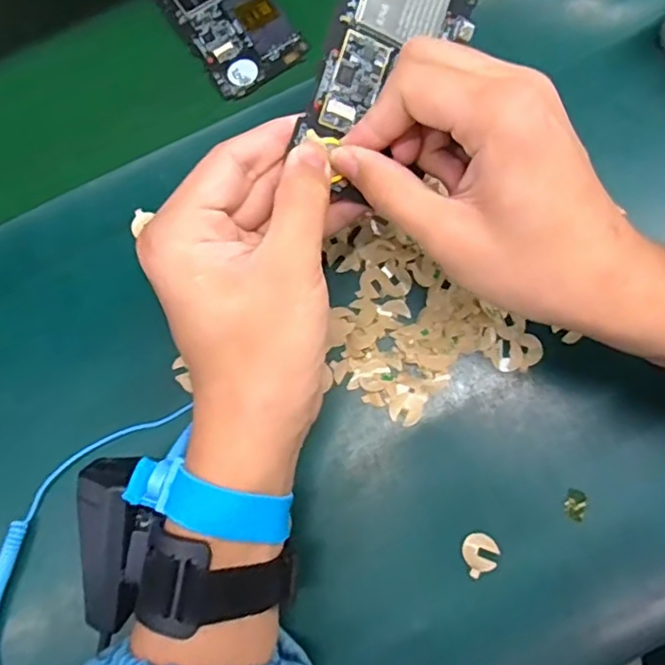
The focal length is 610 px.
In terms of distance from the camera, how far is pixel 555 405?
323 mm

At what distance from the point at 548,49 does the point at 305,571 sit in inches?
13.43

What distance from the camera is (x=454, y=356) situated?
0.33 metres

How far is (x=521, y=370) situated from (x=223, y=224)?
0.18m

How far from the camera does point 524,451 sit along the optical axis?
322 mm

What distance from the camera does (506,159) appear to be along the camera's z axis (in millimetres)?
212

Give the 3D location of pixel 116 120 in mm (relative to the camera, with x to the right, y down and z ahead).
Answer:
(-175, -173, 486)

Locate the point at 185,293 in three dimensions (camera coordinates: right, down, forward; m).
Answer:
(-0.058, -0.016, 0.244)

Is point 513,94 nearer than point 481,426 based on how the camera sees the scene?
Yes

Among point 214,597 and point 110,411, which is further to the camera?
point 110,411

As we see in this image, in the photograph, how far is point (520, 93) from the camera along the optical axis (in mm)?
206

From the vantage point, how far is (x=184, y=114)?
489 millimetres

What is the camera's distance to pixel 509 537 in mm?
313

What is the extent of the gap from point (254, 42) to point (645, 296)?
298mm

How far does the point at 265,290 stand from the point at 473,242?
84mm

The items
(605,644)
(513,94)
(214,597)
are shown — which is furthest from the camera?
(605,644)

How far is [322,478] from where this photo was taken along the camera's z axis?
1.083 feet

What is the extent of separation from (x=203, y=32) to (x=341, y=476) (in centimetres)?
30.4

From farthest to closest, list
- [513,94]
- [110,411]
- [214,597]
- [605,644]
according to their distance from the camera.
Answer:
[110,411] > [605,644] > [214,597] > [513,94]

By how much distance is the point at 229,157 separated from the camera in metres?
0.25

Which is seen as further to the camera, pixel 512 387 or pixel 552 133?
pixel 512 387

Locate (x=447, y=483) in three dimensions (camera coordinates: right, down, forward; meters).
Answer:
(0.060, 0.077, 0.323)
